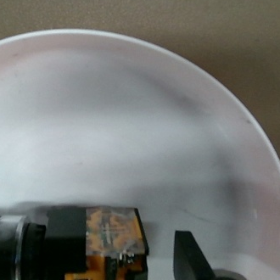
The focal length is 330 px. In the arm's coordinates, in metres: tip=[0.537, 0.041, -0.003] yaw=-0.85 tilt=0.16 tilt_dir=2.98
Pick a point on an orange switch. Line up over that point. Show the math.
Orange switch: pixel (70, 262)
Spot straight below the gripper: (80, 238)
Offset right in the image ≈ 0.003 m
Offset up in the image ≈ 0.011 m (measured in the arm's xy plane; from this camera angle, the point appears below the landing spot)
Image right, in the arm's axes = (cos(yaw), sin(yaw)) = (cos(-0.85), sin(-0.85)) = (0.660, -0.751)
Image up, in the arm's axes = (-sin(yaw), cos(yaw)) = (0.751, 0.660)
Move = offset right * image right + offset up * image up = 0.003 * (0.660, -0.751) + 0.011 * (0.751, 0.660) = (0.010, 0.005) m
Goal = tip + move = (0.537, 0.041) + (0.010, 0.005) = (0.547, 0.046) m
Length of the move = sqrt(0.010^2 + 0.005^2) = 0.011 m
Already lined up (within 0.02 m)? 0.011 < 0.02, so yes
